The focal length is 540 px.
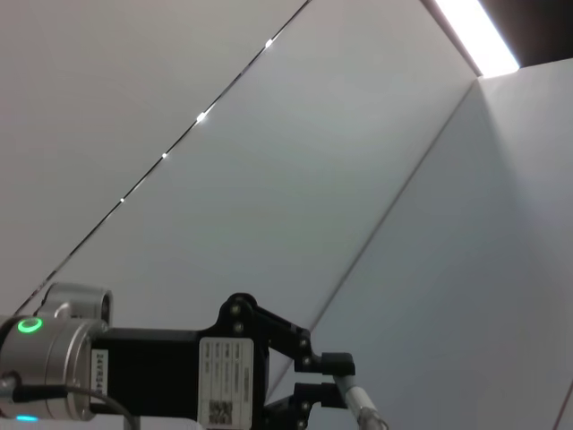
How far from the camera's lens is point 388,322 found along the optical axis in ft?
2.57

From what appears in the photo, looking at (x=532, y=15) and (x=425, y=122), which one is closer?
(x=425, y=122)

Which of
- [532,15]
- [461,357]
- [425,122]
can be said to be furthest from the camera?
[532,15]

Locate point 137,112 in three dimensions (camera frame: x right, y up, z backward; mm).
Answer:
(-222, 148, -778)

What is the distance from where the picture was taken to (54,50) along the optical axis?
733mm

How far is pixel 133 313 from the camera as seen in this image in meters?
0.75

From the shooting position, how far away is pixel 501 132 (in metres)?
0.95

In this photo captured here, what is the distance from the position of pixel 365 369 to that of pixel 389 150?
1.406ft

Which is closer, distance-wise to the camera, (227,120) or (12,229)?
(12,229)

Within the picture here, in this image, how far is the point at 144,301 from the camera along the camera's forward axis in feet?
2.49

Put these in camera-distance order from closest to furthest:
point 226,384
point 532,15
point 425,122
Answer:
point 226,384 < point 425,122 < point 532,15

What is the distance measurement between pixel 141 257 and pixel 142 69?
0.893 ft

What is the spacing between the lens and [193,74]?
837 mm

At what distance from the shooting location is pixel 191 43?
0.84m

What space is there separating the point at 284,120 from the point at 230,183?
151 millimetres

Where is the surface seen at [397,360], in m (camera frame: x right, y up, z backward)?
(0.140, -0.191, -0.722)

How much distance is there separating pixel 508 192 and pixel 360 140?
0.28 meters

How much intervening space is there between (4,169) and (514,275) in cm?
65.6

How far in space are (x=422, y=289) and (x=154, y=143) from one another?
1.451ft

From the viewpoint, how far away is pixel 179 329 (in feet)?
2.56

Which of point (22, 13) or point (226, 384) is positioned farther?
point (22, 13)

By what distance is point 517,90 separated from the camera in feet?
3.31

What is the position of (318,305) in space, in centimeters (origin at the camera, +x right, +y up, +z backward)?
(4.2, -14.7, -89.6)
